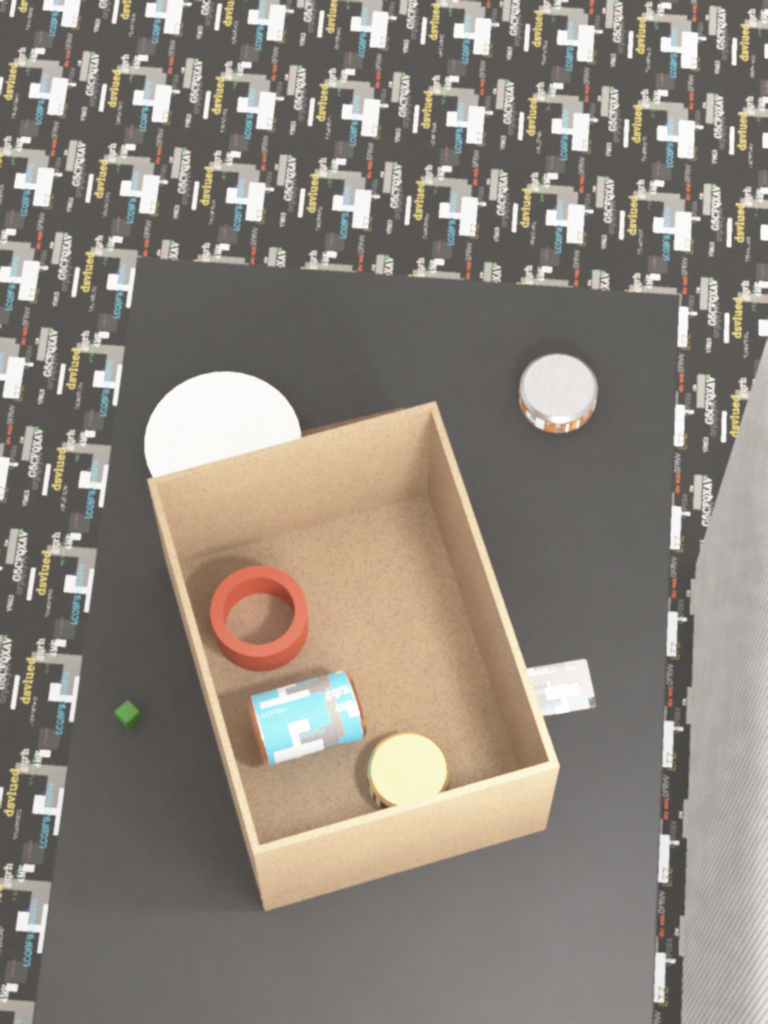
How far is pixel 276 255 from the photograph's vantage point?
3694 millimetres

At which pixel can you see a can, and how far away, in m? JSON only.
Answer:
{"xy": [558, 392], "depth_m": 2.645}

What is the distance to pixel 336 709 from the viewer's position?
2.46 m

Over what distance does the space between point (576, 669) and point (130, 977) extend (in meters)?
0.56

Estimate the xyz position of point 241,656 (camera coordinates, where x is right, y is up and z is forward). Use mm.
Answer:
(-149, -151, 2517)

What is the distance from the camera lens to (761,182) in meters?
3.74

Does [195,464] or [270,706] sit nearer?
[270,706]

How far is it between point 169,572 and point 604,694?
480 mm

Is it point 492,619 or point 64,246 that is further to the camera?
point 64,246

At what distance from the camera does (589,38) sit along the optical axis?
3847mm

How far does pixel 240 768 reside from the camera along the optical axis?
8.237ft

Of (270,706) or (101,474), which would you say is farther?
(101,474)

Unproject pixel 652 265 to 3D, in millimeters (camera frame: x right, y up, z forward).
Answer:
(410, 377, 3686)

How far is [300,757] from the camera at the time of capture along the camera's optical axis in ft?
8.25

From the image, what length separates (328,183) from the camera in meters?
3.74

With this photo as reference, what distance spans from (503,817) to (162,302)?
2.408 feet

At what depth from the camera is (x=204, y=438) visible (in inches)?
104.59

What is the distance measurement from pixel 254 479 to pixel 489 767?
0.39 metres
